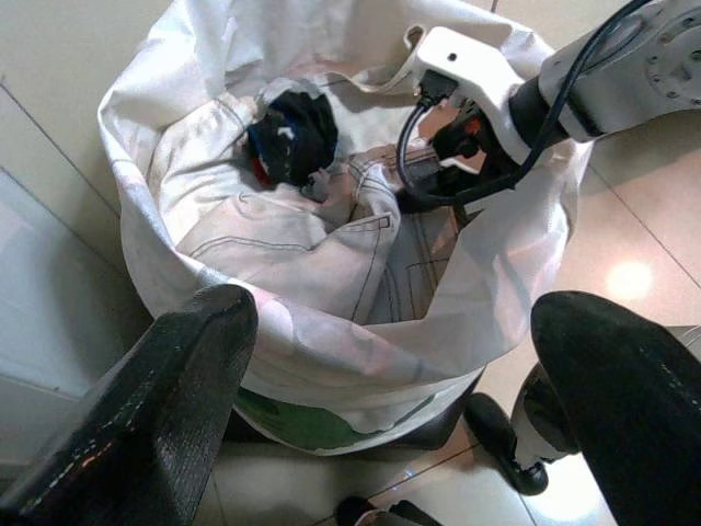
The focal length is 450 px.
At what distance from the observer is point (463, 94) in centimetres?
29.1

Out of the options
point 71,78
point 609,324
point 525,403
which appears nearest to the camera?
point 609,324

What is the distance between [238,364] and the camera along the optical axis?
95mm

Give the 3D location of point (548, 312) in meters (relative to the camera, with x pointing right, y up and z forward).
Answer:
(0.043, -0.011, 0.099)

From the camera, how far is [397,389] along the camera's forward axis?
0.267 metres

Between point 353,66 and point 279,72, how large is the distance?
79mm

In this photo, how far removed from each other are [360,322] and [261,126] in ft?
0.656

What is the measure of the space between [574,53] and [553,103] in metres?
0.031

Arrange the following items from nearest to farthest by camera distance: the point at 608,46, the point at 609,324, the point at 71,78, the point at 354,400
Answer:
the point at 609,324, the point at 608,46, the point at 354,400, the point at 71,78

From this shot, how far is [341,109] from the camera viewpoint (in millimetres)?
449

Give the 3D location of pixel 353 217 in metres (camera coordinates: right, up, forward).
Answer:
(-0.002, 0.042, 0.395)

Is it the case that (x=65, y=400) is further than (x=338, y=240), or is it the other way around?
(x=65, y=400)

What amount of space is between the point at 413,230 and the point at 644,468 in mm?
306

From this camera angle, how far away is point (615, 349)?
0.075 m

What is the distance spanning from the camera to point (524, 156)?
291 mm

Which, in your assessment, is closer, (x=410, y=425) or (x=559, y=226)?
(x=559, y=226)

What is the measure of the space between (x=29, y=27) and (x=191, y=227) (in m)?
0.232

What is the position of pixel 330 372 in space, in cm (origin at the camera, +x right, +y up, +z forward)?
(-1.5, -6.3, 25.6)

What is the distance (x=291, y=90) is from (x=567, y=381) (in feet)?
1.383

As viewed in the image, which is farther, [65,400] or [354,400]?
[65,400]

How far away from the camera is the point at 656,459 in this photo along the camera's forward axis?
66 mm

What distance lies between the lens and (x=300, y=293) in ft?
1.047

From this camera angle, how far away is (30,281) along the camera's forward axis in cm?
45.4
